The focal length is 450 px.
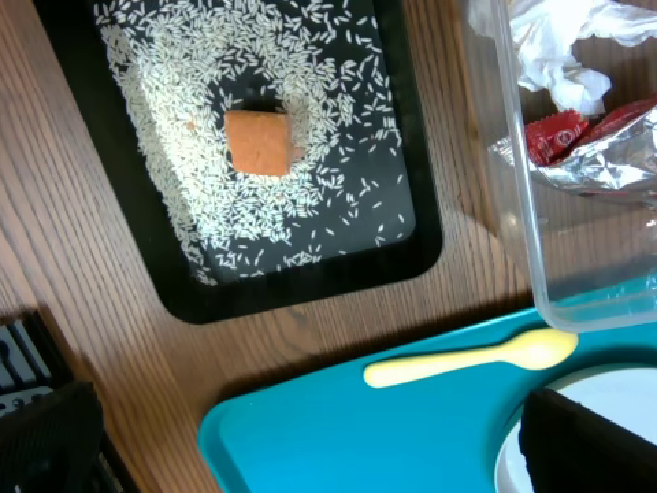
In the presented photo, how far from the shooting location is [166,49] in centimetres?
26.9

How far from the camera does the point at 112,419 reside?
377mm

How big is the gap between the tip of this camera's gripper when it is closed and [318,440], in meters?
0.311

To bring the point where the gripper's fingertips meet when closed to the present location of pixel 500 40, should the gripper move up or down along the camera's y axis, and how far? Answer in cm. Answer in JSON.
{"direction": "up", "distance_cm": 11.9}

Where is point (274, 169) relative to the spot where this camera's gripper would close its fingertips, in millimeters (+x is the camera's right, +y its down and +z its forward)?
(-29, -81, 178)

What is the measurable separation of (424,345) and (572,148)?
16.7cm

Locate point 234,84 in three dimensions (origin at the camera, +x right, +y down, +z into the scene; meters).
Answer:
(-0.059, -0.101, 0.276)

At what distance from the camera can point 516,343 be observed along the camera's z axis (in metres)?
0.330

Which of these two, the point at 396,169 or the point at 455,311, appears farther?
the point at 455,311

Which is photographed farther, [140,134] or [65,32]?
[140,134]

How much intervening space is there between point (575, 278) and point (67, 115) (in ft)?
1.213

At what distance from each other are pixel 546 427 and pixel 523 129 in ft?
0.474

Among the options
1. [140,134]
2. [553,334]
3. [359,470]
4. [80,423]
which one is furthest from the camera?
[359,470]

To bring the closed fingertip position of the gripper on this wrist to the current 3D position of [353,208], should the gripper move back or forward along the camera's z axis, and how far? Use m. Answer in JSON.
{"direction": "forward", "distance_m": 0.209}

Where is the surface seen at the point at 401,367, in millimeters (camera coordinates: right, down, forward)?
(55, 92, 341)

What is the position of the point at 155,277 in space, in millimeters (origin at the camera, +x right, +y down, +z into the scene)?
(-115, 20, 290)

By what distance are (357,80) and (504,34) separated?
0.107 m

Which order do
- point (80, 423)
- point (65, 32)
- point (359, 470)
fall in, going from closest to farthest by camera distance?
point (80, 423) < point (65, 32) < point (359, 470)

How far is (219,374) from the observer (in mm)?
358

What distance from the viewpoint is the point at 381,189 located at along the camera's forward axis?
30.0cm

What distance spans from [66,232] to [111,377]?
0.128m

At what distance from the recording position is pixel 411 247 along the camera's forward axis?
0.309 metres

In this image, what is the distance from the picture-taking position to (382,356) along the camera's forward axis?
1.110 ft

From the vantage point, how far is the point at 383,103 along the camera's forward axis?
28.0 centimetres

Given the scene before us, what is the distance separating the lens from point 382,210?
305mm

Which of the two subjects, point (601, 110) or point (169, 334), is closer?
point (601, 110)

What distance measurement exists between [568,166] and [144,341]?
32.1cm
